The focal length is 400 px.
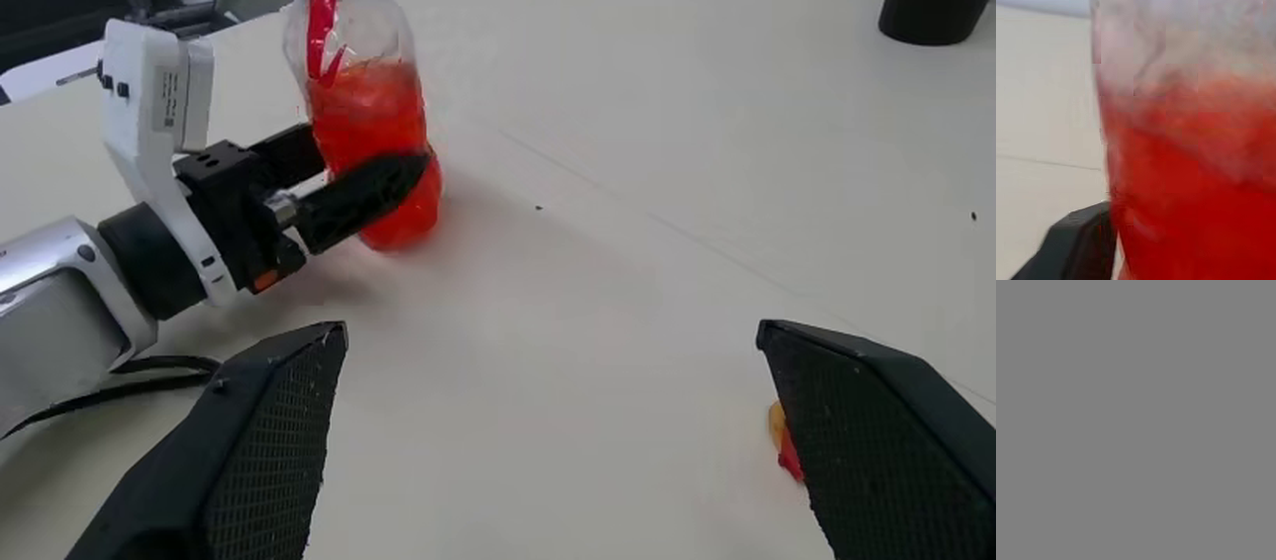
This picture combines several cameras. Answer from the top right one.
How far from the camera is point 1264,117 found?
0.075m

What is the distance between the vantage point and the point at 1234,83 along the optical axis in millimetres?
80

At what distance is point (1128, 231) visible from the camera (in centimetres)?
7.4

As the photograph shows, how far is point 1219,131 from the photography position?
0.073 m

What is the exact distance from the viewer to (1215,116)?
75 mm

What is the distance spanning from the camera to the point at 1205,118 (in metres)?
0.075

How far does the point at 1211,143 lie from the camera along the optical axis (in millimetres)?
72
